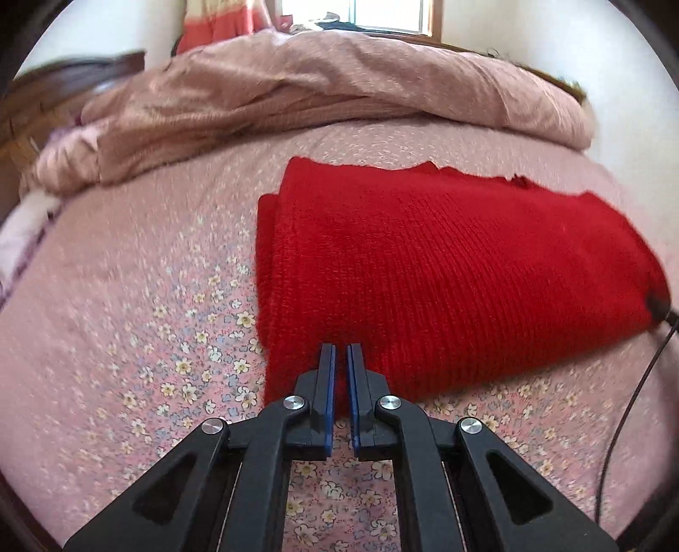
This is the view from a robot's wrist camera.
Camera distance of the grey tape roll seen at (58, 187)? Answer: I can't spot any grey tape roll.
Locate a red knitted garment and estimate the distance from the camera (millimeters). Answer: (446, 271), 132 millimeters
How far back is the bunched pink duvet seen at (322, 88) relative to the surface at (177, 381), as seen by the camera? Answer: Close to 196 millimeters.
At which pixel can you see the pink flowered bed sheet, and how far away, in millimeters? Answer: (140, 322), 150 millimeters
